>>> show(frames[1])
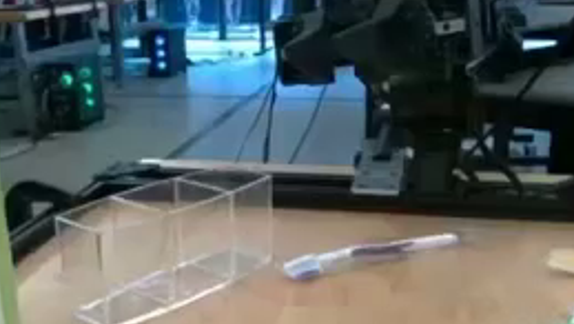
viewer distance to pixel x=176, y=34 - 6.06 m
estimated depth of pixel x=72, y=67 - 5.02 m
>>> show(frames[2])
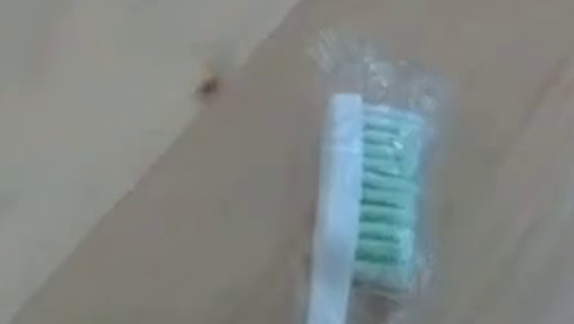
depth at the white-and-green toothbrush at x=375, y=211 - 0.12 m
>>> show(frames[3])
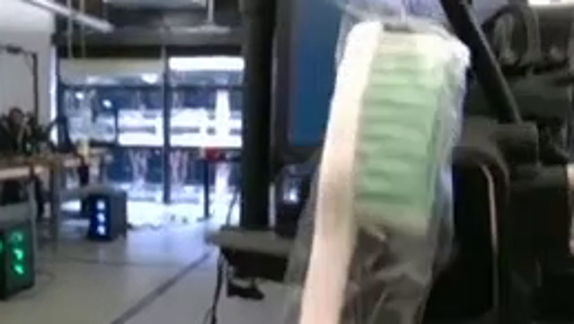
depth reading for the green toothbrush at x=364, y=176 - 0.11 m
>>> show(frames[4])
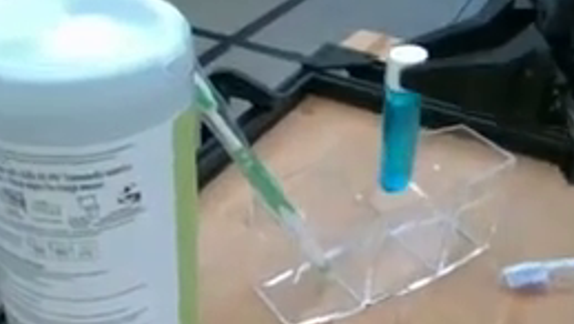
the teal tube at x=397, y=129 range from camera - 0.44 m
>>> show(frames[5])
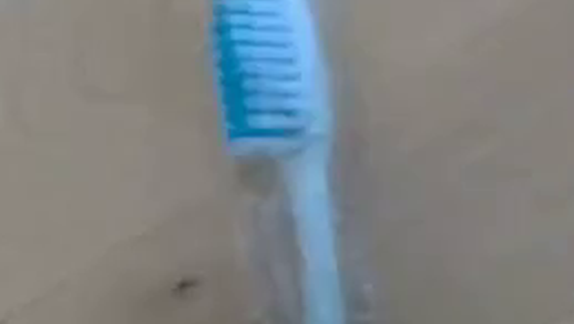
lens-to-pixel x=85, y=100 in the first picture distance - 4.95 m
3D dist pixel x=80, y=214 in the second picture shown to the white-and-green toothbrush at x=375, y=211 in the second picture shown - 0.05 m
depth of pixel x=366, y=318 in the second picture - 0.11 m
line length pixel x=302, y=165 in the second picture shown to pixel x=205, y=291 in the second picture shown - 0.03 m
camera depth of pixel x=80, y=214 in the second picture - 0.11 m
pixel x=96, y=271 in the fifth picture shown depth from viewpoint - 0.10 m
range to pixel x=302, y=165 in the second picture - 0.12 m
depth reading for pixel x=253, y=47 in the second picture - 0.13 m
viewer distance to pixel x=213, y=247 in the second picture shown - 0.12 m
